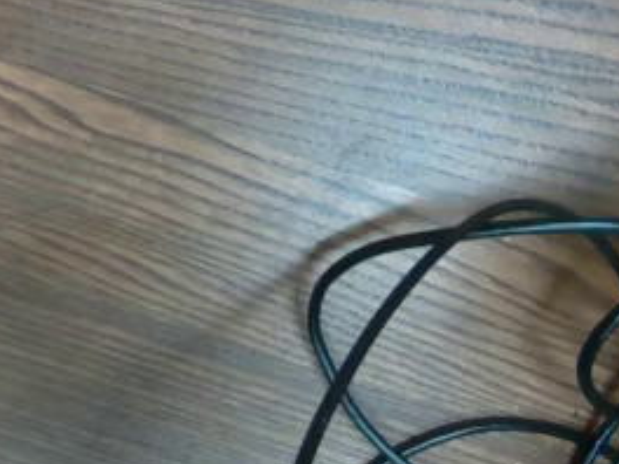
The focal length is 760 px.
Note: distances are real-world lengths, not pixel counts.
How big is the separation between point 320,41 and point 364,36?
0.016 meters

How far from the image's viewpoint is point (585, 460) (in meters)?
0.297

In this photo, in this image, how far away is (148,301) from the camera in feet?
0.911

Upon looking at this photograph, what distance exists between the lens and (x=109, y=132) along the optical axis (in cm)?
27.4

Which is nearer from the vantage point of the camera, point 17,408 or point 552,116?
point 17,408

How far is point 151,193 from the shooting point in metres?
0.277

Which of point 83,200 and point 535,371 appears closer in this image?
point 83,200

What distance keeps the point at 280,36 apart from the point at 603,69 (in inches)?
4.71

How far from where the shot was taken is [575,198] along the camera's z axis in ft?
0.971

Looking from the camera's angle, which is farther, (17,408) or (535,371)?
(535,371)

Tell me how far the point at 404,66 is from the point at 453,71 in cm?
1.8

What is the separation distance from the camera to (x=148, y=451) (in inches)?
10.99

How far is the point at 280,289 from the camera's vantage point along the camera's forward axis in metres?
0.283

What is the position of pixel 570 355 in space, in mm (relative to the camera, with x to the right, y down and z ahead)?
(99, 47, 298)

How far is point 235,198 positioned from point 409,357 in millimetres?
89

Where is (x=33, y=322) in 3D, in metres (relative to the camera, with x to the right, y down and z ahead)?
(-0.102, 0.033, 0.273)

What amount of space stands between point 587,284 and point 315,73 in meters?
0.129

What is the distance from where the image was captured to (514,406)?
11.65 inches

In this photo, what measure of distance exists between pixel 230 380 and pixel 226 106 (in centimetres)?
10.1

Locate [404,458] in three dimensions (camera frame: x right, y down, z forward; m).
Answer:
(0.036, 0.087, 0.290)

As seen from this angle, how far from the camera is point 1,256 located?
0.888ft
